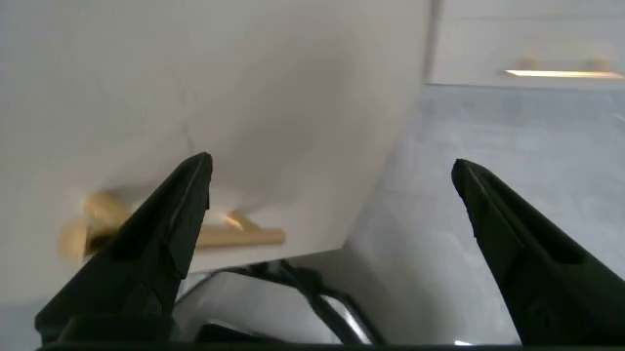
range to the spot at (425, 134):
74.4 cm
range delta the spot at (212, 291) minus the spot at (501, 19):
14.6 cm
the spot at (338, 312) distance to camera:
50.6 cm
depth reading for the spot at (396, 259):
72.2 cm
estimated depth of the spot at (244, 316):
55.2 cm
the spot at (301, 325) distance from viewpoint:
51.8 cm
